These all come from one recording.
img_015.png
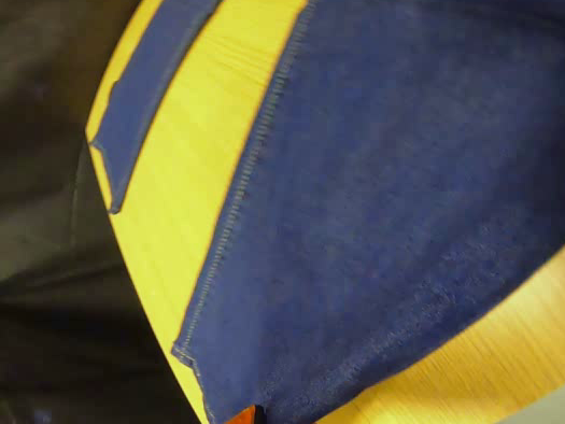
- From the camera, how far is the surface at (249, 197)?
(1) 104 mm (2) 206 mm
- (2) 206 mm
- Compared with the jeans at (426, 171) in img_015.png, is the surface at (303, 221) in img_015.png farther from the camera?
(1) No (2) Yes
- (2) Yes
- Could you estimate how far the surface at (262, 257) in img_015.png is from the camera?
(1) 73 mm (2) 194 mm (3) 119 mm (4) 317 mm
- (2) 194 mm
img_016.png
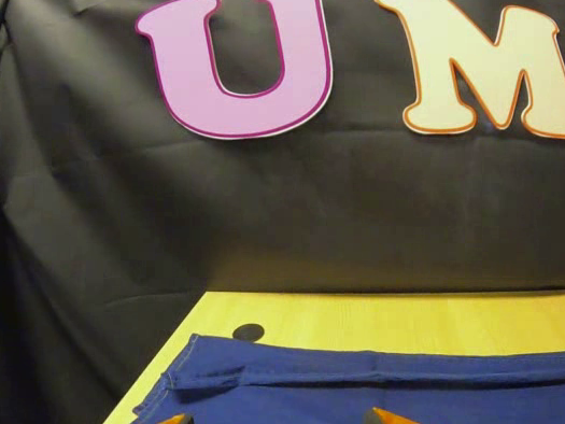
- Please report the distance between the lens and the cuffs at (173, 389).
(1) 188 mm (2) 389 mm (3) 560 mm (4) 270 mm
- (2) 389 mm
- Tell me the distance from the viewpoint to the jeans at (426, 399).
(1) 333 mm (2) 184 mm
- (1) 333 mm
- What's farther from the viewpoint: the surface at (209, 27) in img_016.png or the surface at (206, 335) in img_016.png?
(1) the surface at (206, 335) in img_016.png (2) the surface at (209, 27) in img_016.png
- (1) the surface at (206, 335) in img_016.png
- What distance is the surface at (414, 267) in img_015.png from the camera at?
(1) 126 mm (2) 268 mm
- (1) 126 mm
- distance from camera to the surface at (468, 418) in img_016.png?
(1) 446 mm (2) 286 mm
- (2) 286 mm
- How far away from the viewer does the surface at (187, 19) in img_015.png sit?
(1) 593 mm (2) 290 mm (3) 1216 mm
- (2) 290 mm
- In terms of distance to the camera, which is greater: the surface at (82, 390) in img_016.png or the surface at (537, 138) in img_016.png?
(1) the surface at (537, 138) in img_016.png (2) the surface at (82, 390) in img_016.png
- (2) the surface at (82, 390) in img_016.png
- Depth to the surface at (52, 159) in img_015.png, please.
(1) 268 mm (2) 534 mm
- (2) 534 mm
